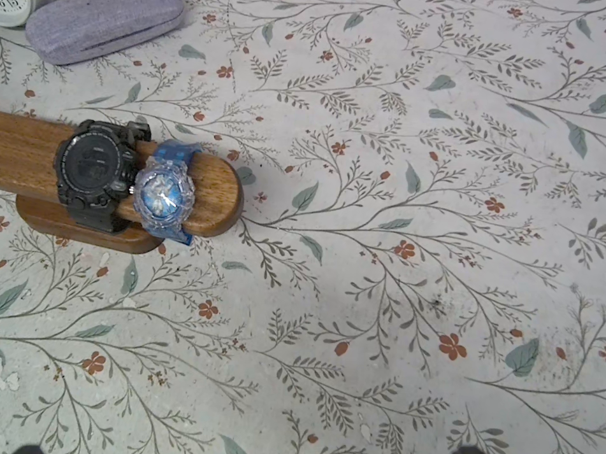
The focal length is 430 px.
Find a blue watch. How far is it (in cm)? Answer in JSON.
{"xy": [162, 191], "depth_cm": 26.0}
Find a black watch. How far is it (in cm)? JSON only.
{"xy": [95, 159], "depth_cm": 27.2}
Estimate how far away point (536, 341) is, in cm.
31.1
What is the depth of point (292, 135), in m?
0.402
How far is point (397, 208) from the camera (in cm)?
36.3
